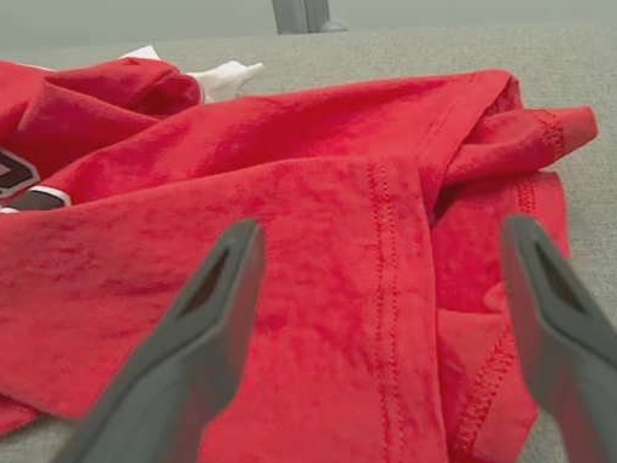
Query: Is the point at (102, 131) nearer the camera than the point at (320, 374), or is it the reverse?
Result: The point at (320, 374)
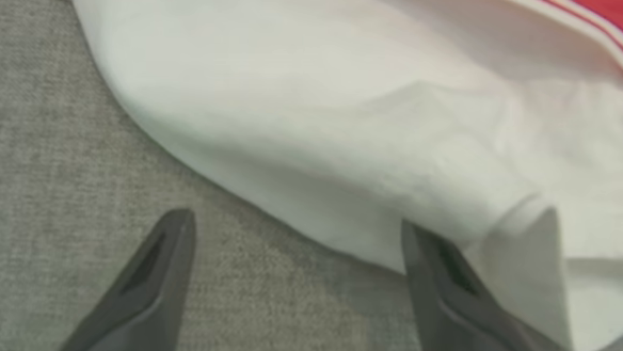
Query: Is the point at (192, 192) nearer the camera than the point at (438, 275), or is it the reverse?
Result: The point at (438, 275)
